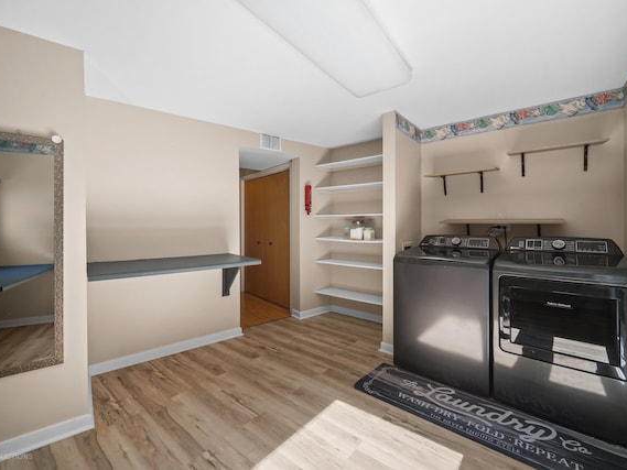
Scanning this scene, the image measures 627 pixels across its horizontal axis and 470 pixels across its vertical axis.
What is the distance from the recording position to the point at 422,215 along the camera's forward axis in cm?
330

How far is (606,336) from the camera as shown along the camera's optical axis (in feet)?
5.62

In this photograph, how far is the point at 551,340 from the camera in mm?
1863

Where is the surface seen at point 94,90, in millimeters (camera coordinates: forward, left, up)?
(2189, 1726, 1134)

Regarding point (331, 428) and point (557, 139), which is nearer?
point (331, 428)

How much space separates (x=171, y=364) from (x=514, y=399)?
2674mm

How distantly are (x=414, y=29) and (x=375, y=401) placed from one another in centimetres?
233

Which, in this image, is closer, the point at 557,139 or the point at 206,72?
the point at 206,72

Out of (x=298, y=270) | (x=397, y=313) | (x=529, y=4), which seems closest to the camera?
(x=529, y=4)

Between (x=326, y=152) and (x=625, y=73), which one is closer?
(x=625, y=73)

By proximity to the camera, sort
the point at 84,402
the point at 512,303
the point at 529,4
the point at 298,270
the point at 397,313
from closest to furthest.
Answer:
the point at 529,4, the point at 84,402, the point at 512,303, the point at 397,313, the point at 298,270

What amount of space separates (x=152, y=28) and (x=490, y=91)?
240 centimetres

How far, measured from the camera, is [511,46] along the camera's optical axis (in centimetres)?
172

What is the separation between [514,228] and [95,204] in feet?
12.3

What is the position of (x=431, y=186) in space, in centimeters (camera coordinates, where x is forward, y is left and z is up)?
(323, -130, 54)

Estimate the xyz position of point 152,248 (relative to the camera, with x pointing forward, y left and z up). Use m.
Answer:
(2.61, 1.50, -0.12)

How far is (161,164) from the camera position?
2640 millimetres

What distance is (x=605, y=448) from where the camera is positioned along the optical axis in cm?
166

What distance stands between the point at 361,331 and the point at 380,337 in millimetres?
246

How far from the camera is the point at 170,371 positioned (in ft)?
7.87

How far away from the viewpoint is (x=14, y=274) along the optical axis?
60.1 inches

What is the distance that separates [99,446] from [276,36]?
2.49 meters

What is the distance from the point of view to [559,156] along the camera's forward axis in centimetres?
256
